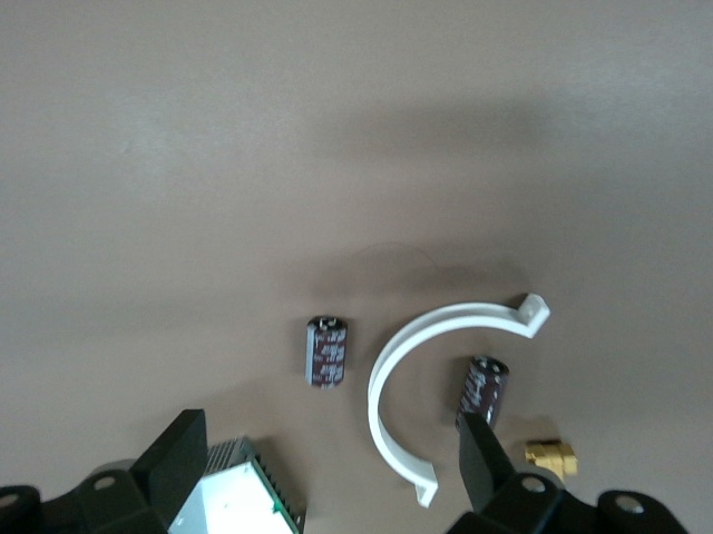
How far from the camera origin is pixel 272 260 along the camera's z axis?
1.050 ft

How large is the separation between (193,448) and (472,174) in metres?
0.24

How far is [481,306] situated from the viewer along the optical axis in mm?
329

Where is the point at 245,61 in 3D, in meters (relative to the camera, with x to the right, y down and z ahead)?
(-0.074, -0.136, 0.278)

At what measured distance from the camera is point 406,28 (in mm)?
273

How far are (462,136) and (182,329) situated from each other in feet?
0.83

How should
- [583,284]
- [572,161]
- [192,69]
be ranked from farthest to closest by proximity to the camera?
[583,284] > [572,161] > [192,69]

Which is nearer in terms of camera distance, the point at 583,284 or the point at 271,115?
the point at 271,115

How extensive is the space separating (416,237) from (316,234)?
7.2 cm

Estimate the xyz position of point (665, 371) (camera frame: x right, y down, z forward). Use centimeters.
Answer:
(25.2, 8.2, 35.2)

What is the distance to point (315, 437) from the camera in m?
0.37

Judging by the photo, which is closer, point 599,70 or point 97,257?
point 599,70

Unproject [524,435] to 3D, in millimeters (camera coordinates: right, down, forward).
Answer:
(142, 142, 370)

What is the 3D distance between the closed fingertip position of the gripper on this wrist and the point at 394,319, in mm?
178

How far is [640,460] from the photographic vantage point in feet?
1.25

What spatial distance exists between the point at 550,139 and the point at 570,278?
105mm

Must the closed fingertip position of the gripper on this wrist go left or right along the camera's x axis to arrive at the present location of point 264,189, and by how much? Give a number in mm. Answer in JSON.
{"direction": "left", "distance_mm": 57}

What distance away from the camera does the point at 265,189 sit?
30.4 centimetres

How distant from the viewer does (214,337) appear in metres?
0.34

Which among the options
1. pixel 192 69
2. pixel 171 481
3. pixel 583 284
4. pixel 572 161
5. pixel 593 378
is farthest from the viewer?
pixel 593 378

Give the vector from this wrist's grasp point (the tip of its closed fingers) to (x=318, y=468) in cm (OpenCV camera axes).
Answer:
(-2.7, 11.2, 21.5)

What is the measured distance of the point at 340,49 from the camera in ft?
0.91

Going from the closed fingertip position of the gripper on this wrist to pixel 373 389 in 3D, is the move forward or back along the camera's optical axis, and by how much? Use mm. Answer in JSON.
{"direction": "forward", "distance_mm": 164}

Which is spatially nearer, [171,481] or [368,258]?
[171,481]

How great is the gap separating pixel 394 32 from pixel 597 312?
25.4cm

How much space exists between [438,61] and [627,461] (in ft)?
1.22

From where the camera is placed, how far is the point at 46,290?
1.062 ft
